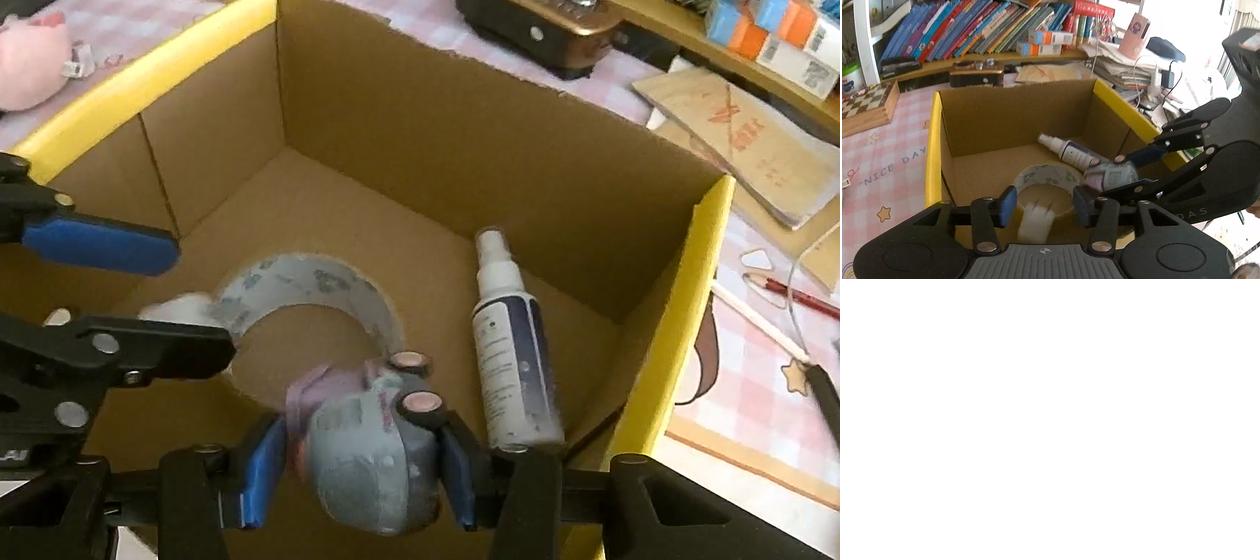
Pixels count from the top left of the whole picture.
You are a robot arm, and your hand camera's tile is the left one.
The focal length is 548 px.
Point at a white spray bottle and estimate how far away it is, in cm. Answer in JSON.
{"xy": [513, 355], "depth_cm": 22.7}
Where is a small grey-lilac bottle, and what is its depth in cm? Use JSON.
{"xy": [370, 472], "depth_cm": 12.0}
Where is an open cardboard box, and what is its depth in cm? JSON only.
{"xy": [432, 109], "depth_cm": 24.9}
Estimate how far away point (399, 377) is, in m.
0.13
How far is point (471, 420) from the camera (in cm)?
24.2
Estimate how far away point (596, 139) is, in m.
0.20
